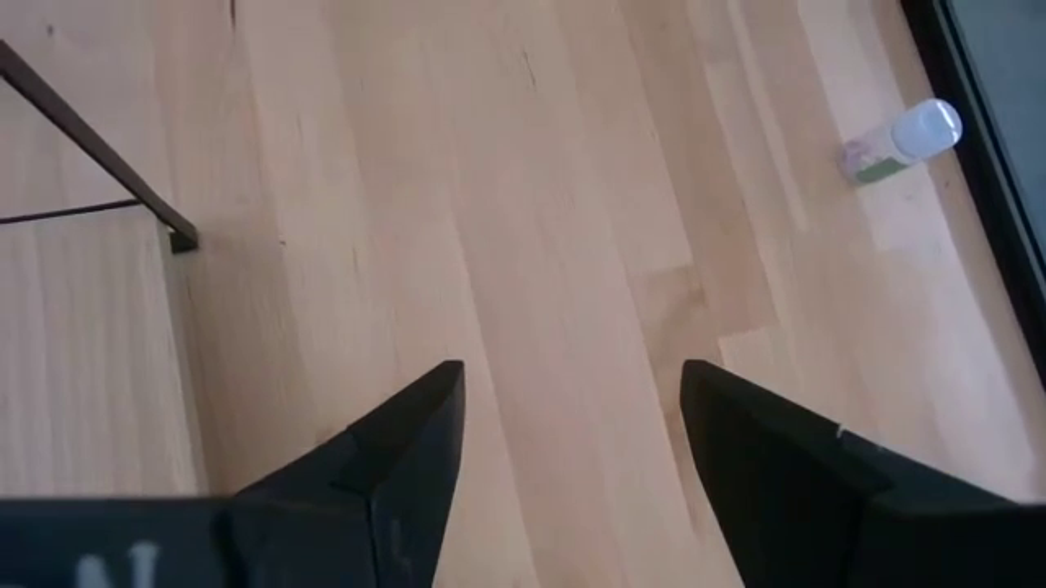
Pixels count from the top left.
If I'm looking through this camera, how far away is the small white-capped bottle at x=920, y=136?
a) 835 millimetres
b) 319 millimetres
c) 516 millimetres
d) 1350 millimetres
b)
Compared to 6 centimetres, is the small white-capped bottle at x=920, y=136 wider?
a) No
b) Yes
a)
